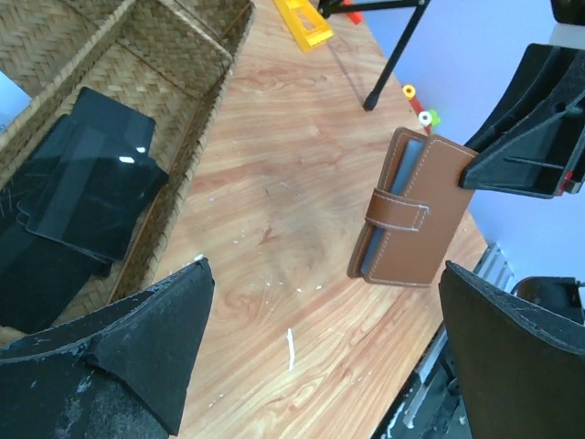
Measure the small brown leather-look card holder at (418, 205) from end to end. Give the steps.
Actual size: about 10.2 cm
Opposite edges: (389, 284), (442, 137)
Size in pixels = sqrt((442 - 389)^2 + (284 - 137)^2) = 156 px
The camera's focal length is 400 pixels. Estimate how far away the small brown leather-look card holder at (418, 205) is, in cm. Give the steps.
Depth = focal length * actual size / size in pixels = 400 * 10.2 / 156 = 26.2 cm
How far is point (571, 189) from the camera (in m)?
0.286
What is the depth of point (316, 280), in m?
0.382
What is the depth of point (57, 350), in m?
0.066
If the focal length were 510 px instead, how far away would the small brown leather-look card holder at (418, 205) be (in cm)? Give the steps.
Depth = focal length * actual size / size in pixels = 510 * 10.2 / 156 = 33.3 cm
